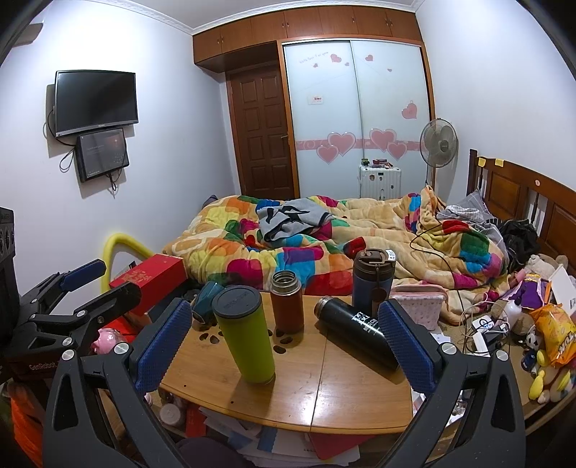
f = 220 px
Between point (380, 225) and point (289, 112), what's the distance?
1. 158.1cm
2. 290.9cm
1

Could you estimate how far point (249, 351) is from the camera?
1. 27.3cm
2. 15.5cm
3. 8.8cm
4. 5.0cm
1

Depth-wise, which is further back, point (131, 315) or point (289, 112)?
1. point (289, 112)
2. point (131, 315)
1

